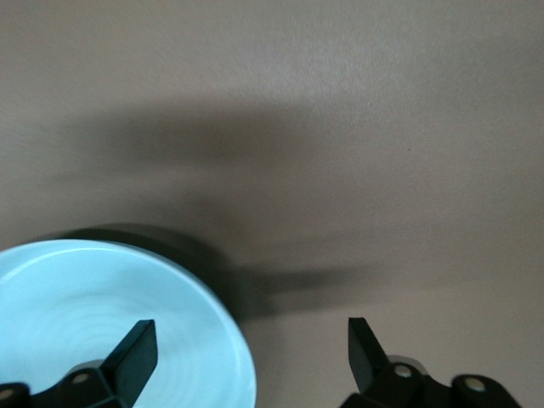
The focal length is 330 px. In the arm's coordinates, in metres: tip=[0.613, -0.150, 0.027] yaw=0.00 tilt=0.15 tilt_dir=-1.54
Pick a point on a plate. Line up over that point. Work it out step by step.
Plate: at (74, 295)
Spot straight below the gripper: (255, 291)
Gap right in the image ≈ -0.107 m
Gap up in the image ≈ 0.000 m
Image right, in the arm's axes = (cos(yaw), sin(yaw)) = (cos(0.00), sin(0.00)) = (1.000, 0.000)
Image up, in the arm's axes = (-sin(yaw), cos(yaw)) = (0.000, 1.000)
Move = gap right * image right + gap up * image up = -0.107 * (1.000, 0.000) + 0.000 * (0.000, 1.000) = (-0.107, 0.000) m
Target = tip + move = (0.613, -0.150) + (-0.107, 0.000) = (0.506, -0.150) m
Distance to move = sqrt((-0.107)^2 + 0.000^2) = 0.107 m
Lined up to begin with (within 0.02 m)? 0.107 >= 0.02, so no
